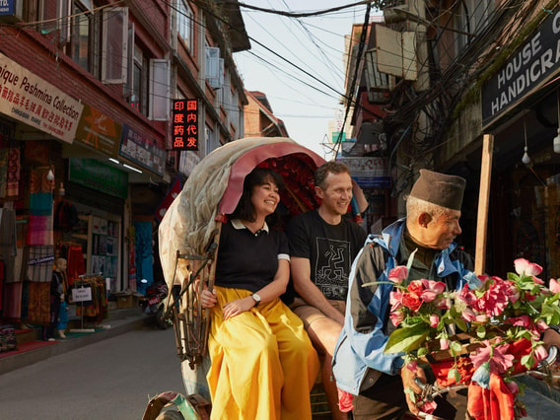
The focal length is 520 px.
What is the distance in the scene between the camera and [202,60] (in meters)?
22.5

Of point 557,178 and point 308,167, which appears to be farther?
point 557,178

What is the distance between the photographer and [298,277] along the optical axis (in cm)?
375

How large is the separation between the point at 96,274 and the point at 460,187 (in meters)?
12.3

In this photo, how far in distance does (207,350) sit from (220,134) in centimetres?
2386

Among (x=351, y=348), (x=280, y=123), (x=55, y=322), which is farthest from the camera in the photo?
(x=280, y=123)

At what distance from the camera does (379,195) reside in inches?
806

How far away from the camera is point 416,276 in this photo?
7.88ft

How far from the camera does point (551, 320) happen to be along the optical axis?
5.98 feet

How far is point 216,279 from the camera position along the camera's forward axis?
12.2 feet

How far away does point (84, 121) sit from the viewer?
9427 mm

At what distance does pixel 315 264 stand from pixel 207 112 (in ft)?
66.2

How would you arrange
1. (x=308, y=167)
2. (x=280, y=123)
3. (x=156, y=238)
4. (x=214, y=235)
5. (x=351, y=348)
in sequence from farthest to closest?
(x=280, y=123), (x=156, y=238), (x=308, y=167), (x=214, y=235), (x=351, y=348)

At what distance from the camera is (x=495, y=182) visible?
10.5 meters

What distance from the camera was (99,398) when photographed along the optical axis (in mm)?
6000

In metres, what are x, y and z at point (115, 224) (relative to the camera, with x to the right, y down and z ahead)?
(-4.70, 0.41, 15.00)

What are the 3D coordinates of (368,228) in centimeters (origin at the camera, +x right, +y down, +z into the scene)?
(393, 81, 2341)

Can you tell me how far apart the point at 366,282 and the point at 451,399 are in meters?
0.84

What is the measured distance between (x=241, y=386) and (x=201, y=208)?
123 centimetres

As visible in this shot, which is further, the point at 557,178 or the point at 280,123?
the point at 280,123

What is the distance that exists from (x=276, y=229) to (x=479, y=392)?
2424 mm

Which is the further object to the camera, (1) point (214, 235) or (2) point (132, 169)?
(2) point (132, 169)

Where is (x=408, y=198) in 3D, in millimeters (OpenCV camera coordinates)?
(590, -52, 2413)
